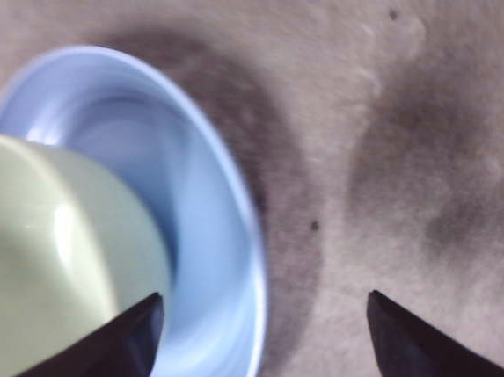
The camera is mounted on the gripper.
**Question:** In photo terms, if a rope tied to the blue plate at x=93, y=101 is pulled rightwards, does the blue plate at x=93, y=101 move away from the centre or toward the centre?
**Answer:** toward the centre

**Question:** If a grasp were aimed at the exact centre of this view, on which side of the bowl at x=72, y=250 would the gripper close, right or left?
**Answer:** right

